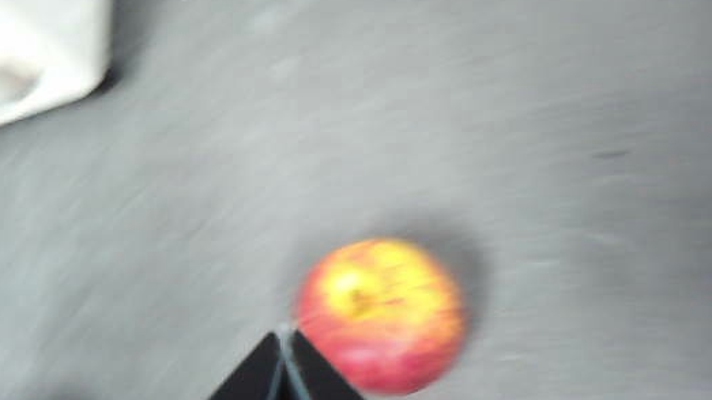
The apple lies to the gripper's right.
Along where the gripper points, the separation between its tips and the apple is 129 millimeters.
